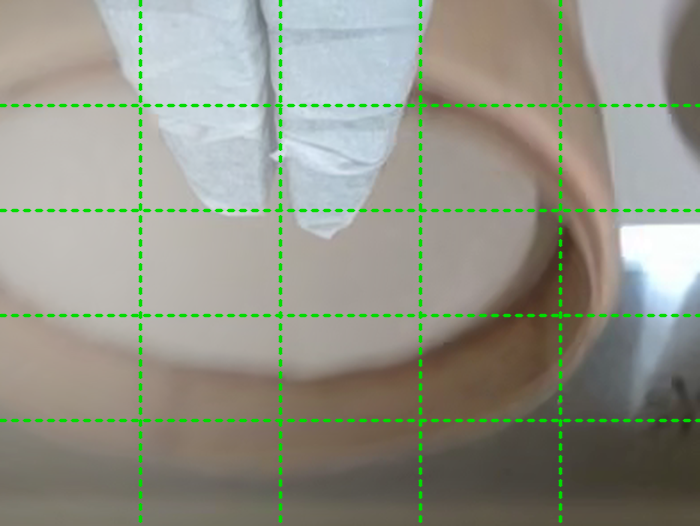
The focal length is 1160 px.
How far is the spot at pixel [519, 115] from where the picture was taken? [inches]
13.0 in

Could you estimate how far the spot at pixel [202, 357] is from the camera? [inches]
19.0 in

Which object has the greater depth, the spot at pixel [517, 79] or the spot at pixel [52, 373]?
the spot at pixel [52, 373]

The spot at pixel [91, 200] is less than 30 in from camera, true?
yes

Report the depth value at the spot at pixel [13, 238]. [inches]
16.5 in

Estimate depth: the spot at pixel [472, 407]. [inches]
18.1 in

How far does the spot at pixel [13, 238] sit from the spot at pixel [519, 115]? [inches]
7.6 in

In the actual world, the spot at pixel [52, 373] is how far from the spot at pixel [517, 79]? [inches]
9.0 in

